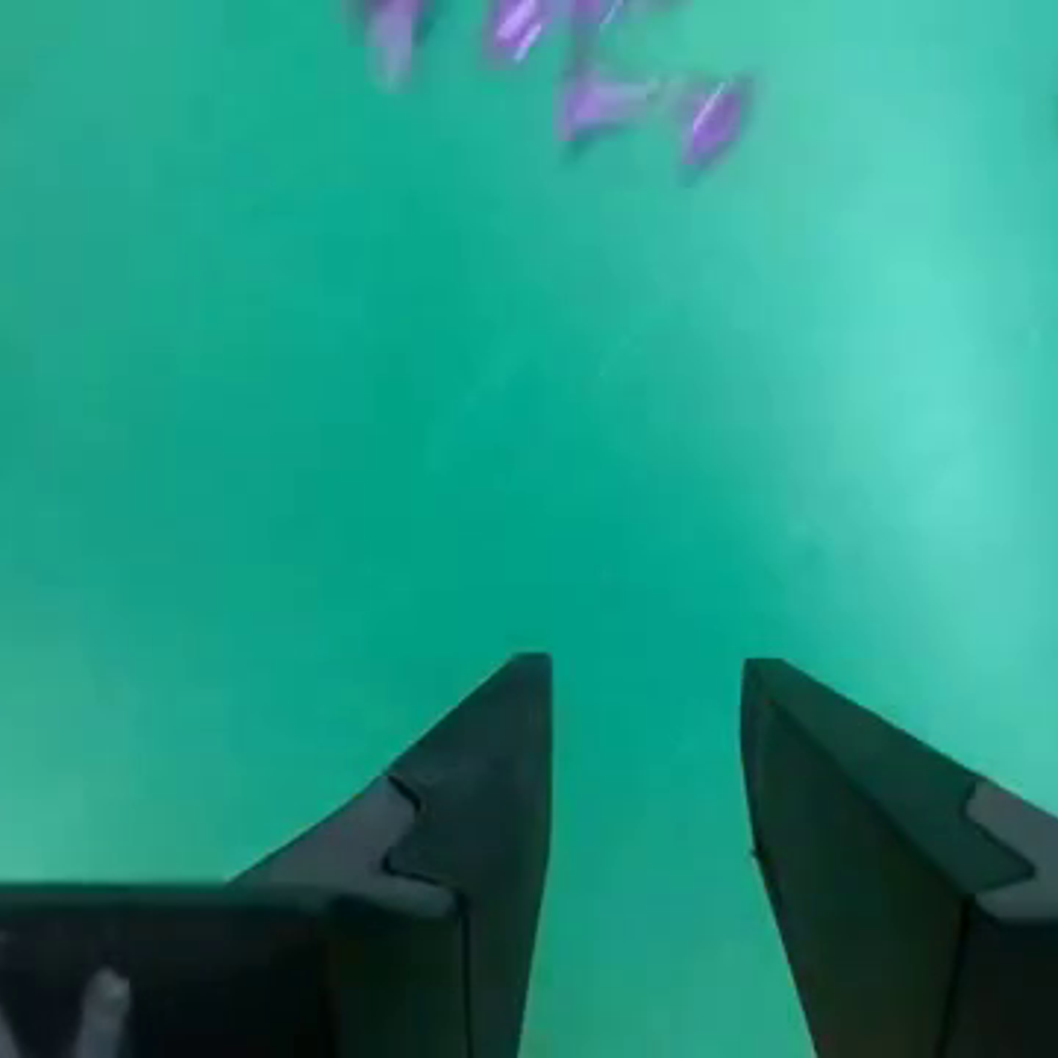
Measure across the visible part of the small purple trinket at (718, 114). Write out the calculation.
True span: about 2.0 cm
Edge pixels: (718, 80), (718, 160)
Span in pixels = 160 - 80 = 80 px
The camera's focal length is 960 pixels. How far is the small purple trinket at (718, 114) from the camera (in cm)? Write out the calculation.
Distance = focal length * true span / span in pixels = 960 * 2.0 / 80 = 24.0 cm
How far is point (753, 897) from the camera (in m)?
0.237
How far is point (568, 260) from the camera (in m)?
0.242
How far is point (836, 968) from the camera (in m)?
0.078
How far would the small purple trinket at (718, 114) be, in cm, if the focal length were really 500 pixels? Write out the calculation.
Distance = focal length * true span / span in pixels = 500 * 2.0 / 80 = 12.5 cm
